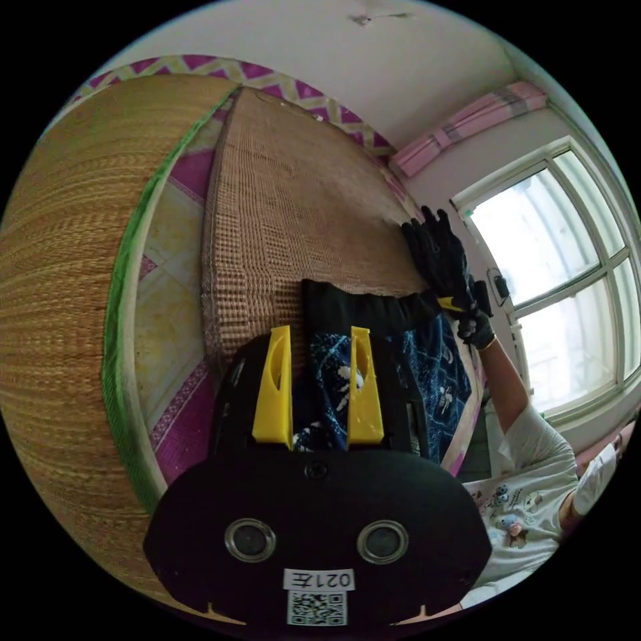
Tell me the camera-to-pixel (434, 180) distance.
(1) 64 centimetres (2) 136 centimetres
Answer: (2)
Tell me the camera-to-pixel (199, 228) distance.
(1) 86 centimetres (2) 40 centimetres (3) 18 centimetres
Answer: (3)
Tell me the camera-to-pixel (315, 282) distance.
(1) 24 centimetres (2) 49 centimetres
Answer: (1)
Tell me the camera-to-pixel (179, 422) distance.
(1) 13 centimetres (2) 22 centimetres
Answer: (1)
